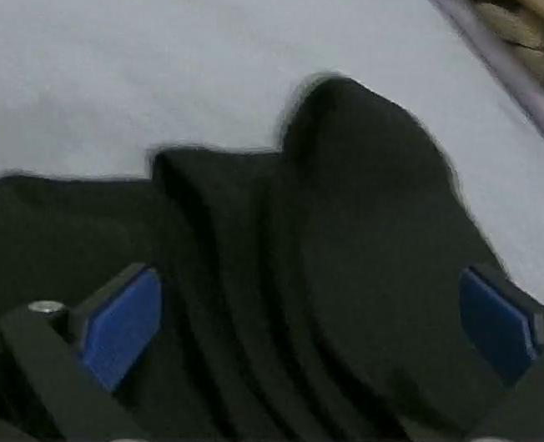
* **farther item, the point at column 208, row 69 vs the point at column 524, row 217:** the point at column 524, row 217
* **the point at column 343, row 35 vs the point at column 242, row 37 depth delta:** 8.1 cm
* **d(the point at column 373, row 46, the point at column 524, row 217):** 18.2 cm
